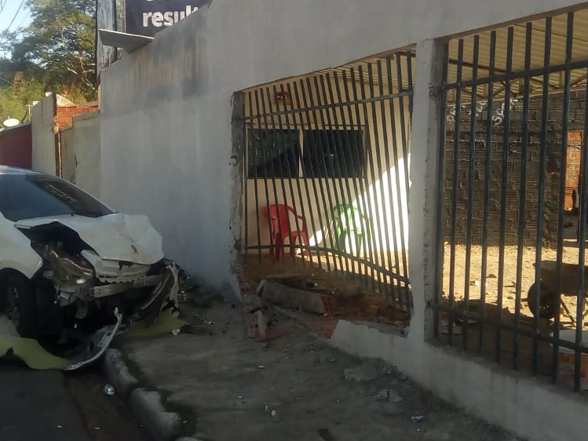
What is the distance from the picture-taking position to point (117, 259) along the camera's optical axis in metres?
6.60

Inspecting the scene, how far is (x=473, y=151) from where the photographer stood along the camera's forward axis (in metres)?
4.90

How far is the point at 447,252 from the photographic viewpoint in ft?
35.3

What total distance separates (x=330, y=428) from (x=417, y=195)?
165cm

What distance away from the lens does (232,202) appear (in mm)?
8363

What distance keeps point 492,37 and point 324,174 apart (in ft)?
9.54

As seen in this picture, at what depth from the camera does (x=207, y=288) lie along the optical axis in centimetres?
918

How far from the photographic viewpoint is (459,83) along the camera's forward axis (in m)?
4.72

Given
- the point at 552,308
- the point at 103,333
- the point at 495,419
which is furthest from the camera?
the point at 103,333

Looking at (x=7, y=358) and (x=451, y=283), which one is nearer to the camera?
(x=451, y=283)

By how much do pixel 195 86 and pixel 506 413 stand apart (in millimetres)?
6314

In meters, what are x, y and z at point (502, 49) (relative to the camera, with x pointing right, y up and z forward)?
(2.02, 1.66, 7.46)

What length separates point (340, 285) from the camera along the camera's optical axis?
7602 mm

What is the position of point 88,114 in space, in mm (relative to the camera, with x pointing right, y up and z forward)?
(-4609, 2365, 16858)

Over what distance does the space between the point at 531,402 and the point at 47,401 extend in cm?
341

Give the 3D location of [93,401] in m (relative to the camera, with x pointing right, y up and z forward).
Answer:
(-1.53, -1.37, 5.67)

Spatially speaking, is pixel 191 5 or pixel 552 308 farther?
pixel 191 5

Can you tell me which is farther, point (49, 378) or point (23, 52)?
point (23, 52)

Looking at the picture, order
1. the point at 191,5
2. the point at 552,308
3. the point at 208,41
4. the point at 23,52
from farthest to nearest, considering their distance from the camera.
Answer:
the point at 23,52, the point at 191,5, the point at 208,41, the point at 552,308

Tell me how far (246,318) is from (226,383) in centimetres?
151

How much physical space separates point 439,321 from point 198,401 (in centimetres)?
177

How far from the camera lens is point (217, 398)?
5.39 m

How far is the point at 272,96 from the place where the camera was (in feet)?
29.2
